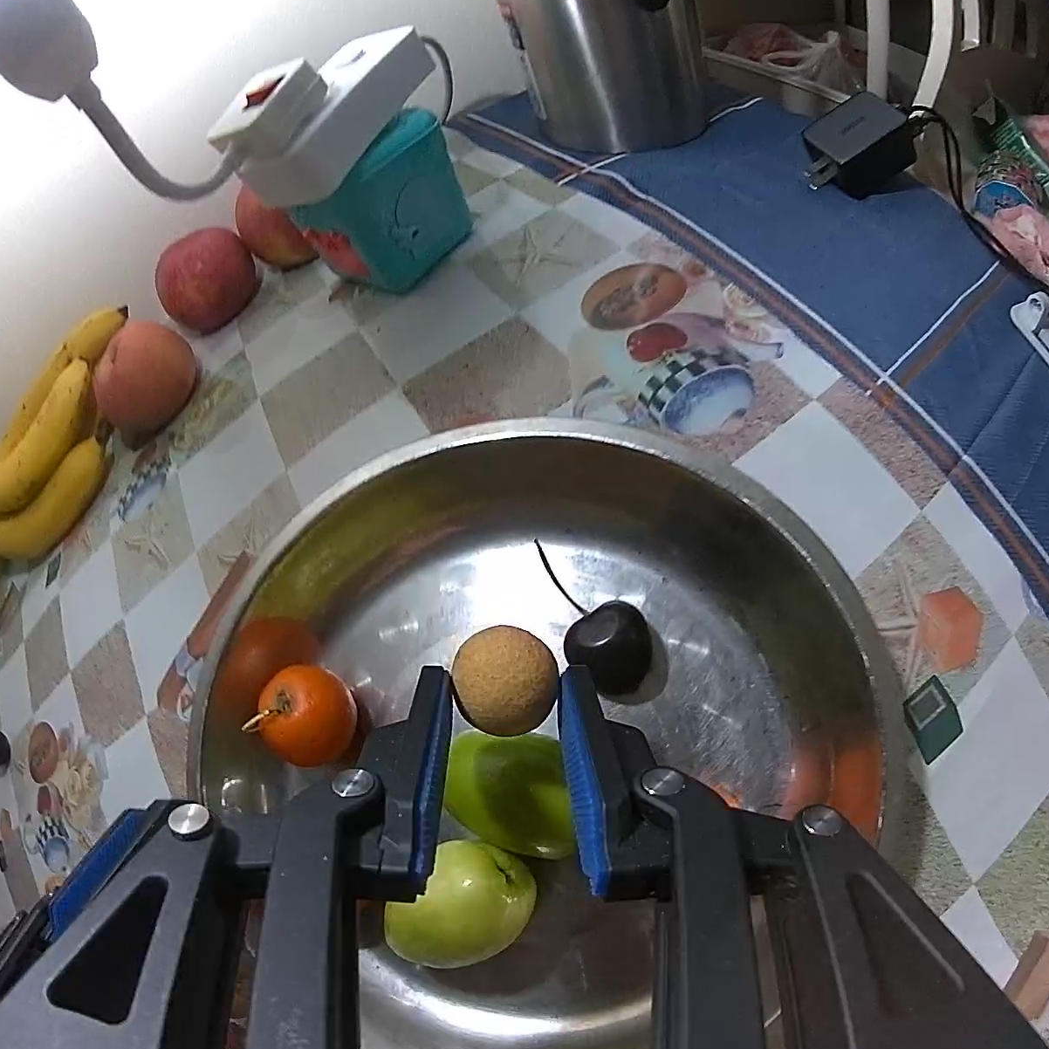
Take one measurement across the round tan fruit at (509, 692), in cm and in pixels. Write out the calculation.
Physical size ≈ 2.5 cm
Opposite edges: (495, 627), (518, 734)
Apparent size = √((518 − 495)² + (734 − 627)²) = 109 px
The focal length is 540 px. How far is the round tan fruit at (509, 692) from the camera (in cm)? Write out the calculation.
Depth = focal length × physical size ÷ apparent size = 540 × 2.5 ÷ 109 = 12.4 cm
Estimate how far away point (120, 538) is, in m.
0.27
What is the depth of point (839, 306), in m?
0.19
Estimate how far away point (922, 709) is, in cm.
13.1
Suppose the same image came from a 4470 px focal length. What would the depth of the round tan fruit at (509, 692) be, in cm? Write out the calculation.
Depth = focal length × physical size ÷ apparent size = 4470 × 2.5 ÷ 109 = 102.5 cm
